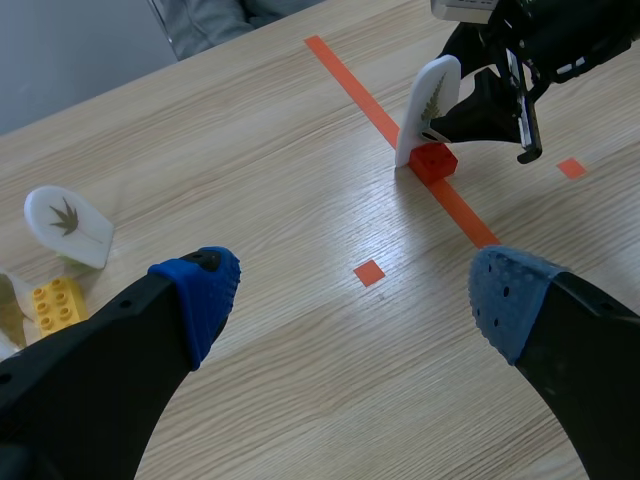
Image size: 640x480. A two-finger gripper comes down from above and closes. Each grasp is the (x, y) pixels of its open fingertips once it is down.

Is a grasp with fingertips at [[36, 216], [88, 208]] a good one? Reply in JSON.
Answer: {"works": true}

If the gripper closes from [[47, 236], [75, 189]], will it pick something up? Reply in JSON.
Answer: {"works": false, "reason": "finger_hits_object"}

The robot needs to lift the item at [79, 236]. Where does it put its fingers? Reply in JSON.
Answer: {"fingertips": [[42, 266], [80, 178]]}

